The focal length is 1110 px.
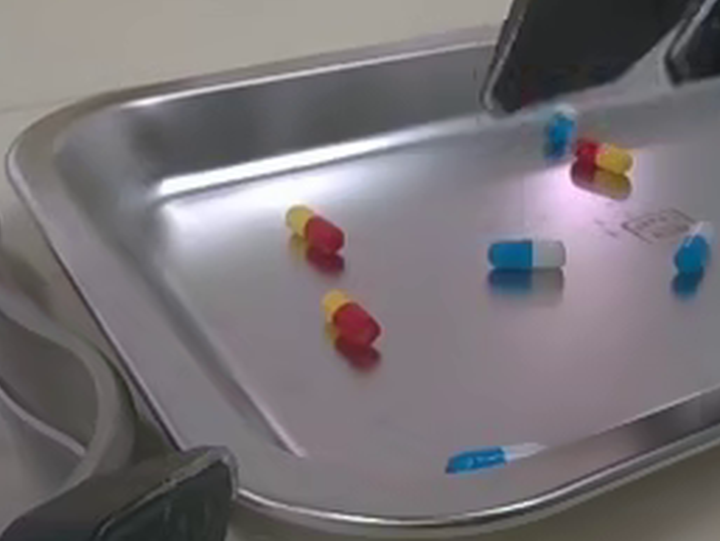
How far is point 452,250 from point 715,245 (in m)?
0.071

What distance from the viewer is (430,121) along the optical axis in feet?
1.185

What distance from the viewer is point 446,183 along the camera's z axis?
0.330 metres

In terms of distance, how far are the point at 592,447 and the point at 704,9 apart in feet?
0.220

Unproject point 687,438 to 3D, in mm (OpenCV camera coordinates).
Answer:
(52, 26, 167)

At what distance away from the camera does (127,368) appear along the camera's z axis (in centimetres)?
19.8

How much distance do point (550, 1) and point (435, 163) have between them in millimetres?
134

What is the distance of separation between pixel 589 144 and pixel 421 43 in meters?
0.065

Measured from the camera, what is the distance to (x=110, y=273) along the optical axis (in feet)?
0.747

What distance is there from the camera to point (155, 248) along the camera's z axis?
0.300 metres

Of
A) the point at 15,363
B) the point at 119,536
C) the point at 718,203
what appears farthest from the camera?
the point at 718,203

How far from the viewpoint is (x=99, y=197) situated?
30.7cm

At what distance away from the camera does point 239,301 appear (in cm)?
27.2

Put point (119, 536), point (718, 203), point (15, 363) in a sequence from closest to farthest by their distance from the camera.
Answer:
point (119, 536)
point (15, 363)
point (718, 203)

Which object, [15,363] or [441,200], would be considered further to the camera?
[441,200]

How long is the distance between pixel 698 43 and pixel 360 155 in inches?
7.74

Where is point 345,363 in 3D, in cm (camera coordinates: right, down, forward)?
(-0.3, 2.1, 24.4)

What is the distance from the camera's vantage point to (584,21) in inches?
8.32

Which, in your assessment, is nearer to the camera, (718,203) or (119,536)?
(119,536)

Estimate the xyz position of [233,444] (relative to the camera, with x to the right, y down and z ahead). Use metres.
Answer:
(-0.019, 0.028, 0.176)

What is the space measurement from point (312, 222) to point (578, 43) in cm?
10.0

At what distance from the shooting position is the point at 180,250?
11.72 inches
